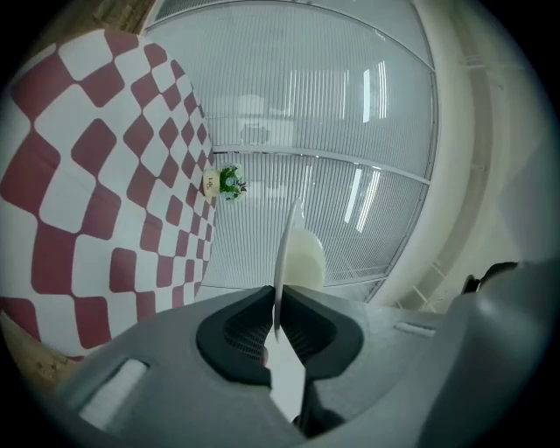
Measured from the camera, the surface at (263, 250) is 0.917 m away.
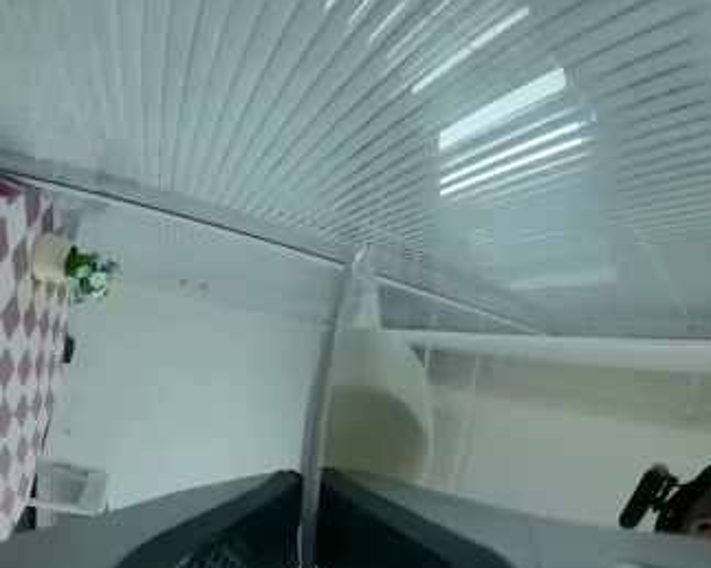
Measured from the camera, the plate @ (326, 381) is 0.104 m away.
